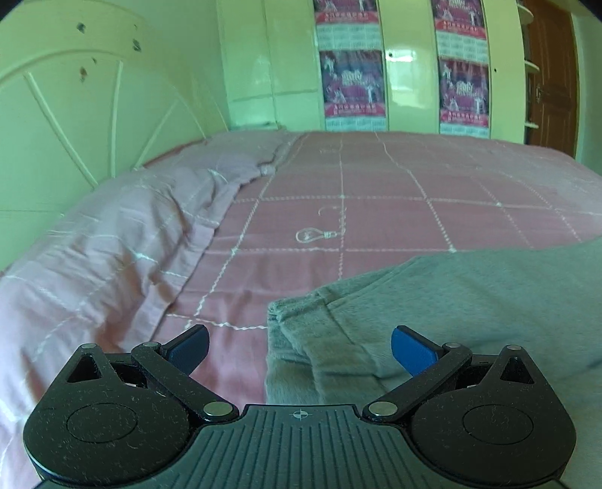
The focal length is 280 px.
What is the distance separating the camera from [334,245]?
35.5 cm

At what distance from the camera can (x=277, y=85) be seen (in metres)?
1.441

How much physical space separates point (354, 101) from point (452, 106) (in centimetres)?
63.1

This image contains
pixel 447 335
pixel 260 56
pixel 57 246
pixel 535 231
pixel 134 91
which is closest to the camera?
pixel 447 335

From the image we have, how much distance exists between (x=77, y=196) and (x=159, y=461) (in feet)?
2.318

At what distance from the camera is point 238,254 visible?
362 mm

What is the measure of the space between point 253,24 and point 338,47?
20.69 inches

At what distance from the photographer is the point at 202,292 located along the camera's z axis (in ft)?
0.989

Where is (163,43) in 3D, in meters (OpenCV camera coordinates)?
(-0.516, -0.826, 0.722)

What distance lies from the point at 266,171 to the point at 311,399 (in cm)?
54.0

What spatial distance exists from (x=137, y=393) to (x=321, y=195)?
45.6 centimetres

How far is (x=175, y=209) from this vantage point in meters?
0.419

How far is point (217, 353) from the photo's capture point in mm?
227

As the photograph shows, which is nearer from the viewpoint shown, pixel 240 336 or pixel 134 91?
pixel 240 336

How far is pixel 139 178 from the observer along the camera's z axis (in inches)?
18.74

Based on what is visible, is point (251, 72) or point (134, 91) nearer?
point (134, 91)

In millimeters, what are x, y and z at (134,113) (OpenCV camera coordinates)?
(-508, -459, 665)

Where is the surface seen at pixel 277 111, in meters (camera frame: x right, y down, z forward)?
(-0.142, -0.915, 1.535)

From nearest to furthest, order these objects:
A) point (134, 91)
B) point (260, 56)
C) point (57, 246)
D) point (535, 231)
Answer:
point (57, 246), point (535, 231), point (134, 91), point (260, 56)

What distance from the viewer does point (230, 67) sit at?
137.7 cm

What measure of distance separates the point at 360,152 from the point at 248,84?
3.711 feet

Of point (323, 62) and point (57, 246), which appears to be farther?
point (323, 62)

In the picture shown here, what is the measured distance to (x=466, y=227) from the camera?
1.198 feet
